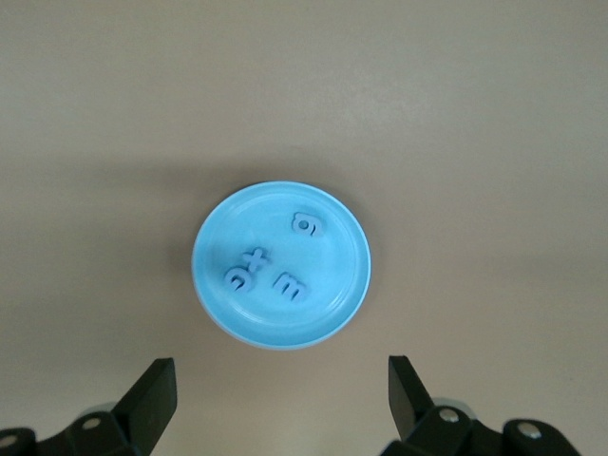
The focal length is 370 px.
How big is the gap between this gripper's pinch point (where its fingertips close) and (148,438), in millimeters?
60

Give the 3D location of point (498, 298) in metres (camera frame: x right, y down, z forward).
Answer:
(0.234, 0.084, 0.446)

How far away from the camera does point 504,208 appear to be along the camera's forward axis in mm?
417

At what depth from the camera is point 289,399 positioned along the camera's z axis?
47.6 centimetres

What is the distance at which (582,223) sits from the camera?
42.3 centimetres

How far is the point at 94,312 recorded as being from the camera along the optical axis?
0.441m

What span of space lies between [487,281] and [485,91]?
21.7cm

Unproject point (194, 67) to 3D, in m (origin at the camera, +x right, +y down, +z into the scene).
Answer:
(-0.115, -0.166, 0.375)

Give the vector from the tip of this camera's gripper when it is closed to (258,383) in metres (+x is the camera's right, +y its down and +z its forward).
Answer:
(-0.050, 0.137, 0.306)

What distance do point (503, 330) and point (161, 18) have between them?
1.716 feet

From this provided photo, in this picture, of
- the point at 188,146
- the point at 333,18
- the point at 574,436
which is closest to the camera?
the point at 333,18

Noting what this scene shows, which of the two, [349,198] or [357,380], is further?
[357,380]

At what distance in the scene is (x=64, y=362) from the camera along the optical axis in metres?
0.458

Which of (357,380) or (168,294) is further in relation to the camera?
(357,380)

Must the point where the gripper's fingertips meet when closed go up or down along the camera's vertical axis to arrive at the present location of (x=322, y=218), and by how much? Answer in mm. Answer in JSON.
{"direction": "up", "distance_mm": 73}

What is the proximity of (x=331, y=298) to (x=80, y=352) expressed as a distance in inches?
12.62

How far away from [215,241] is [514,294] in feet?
1.191

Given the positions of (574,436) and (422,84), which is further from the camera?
(574,436)

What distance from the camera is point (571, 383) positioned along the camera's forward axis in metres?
0.477

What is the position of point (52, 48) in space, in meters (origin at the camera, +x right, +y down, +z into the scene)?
(-0.256, -0.183, 0.368)

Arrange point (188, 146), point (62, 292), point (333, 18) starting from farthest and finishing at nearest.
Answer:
1. point (62, 292)
2. point (188, 146)
3. point (333, 18)

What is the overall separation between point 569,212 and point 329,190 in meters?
0.279

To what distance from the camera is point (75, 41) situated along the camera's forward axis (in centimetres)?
36.7

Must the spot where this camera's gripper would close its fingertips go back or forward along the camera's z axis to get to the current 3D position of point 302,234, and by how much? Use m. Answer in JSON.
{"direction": "forward", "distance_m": 0.254}

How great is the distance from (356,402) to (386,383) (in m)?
0.047

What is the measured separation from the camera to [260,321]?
438 millimetres

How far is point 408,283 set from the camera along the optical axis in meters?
0.439
